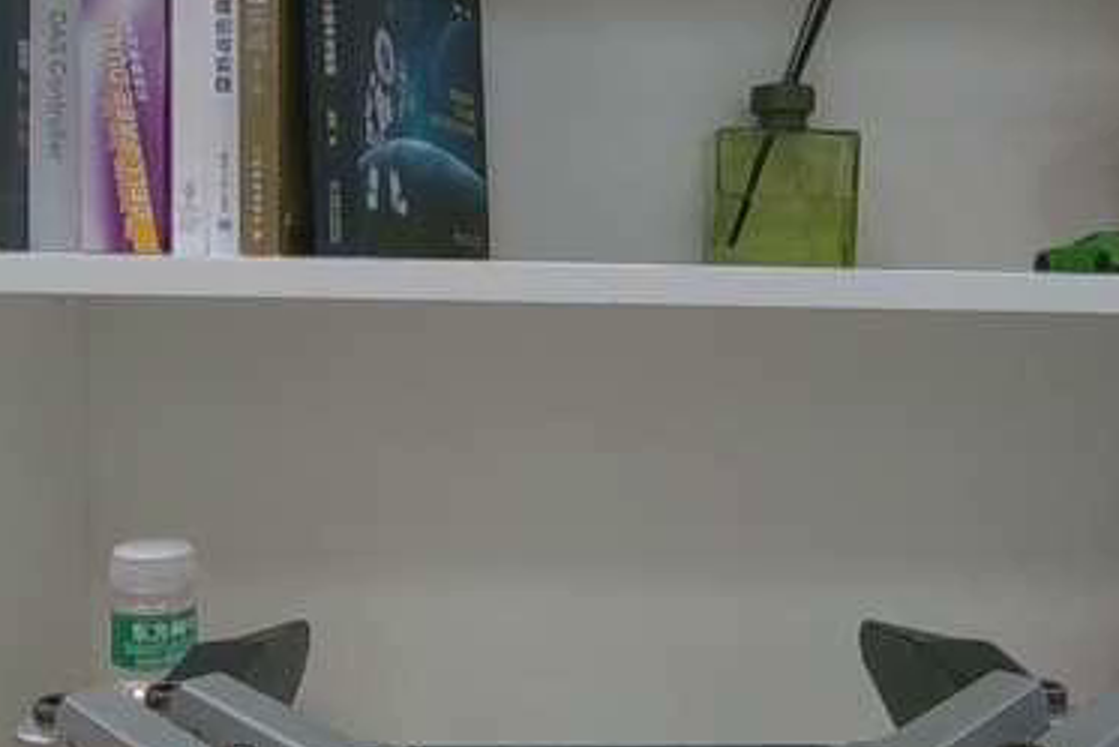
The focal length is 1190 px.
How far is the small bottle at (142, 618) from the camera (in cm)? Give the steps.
True size ≈ 4.1 cm
Edges: (109, 618), (196, 618)
Size in the image = 196 - 109 = 87 px
Depth = focal length · true size / size in the image = 1190 · 4.1 / 87 = 56.1 cm
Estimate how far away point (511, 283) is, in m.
0.533
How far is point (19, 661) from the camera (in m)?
0.659
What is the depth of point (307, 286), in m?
0.414
